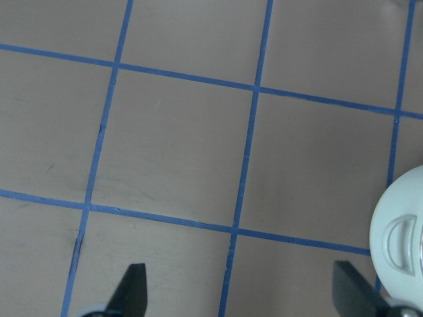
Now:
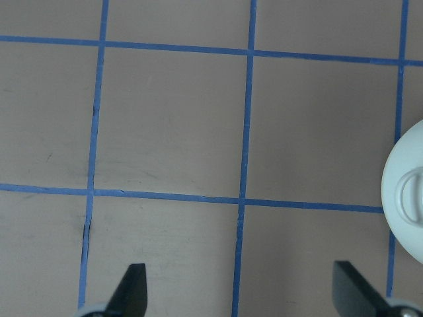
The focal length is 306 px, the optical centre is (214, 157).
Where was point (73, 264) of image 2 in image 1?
[59, 278]
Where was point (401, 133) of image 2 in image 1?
[393, 179]
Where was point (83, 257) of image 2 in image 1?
[71, 272]
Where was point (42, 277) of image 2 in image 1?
[27, 288]
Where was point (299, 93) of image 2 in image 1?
[299, 131]
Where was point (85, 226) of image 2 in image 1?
[77, 240]
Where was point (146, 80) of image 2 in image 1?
[154, 104]
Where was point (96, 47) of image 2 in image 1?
[110, 68]
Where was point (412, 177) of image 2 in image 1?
[400, 223]
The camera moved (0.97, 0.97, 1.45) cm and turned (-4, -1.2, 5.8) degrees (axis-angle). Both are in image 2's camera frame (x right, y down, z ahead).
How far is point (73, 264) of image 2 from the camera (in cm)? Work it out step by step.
Same point in image 1: (59, 278)
Lens distortion: small
With the camera's turn undone = (59, 278) rotated by (4, 1.2, -5.8) degrees = (82, 267)
Disparity in x = 82 − 73 = 9 px, too small to triangulate
Depth by eye ≈ 48.1 cm
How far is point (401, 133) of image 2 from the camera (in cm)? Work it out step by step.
Same point in image 1: (393, 179)
Lens distortion: small
With the camera's turn undone = (393, 179) rotated by (4, 1.2, -5.8) degrees = (402, 139)
Disparity in y = 139 − 133 = 6 px, too small to triangulate
Depth by eye ≈ 48.7 cm
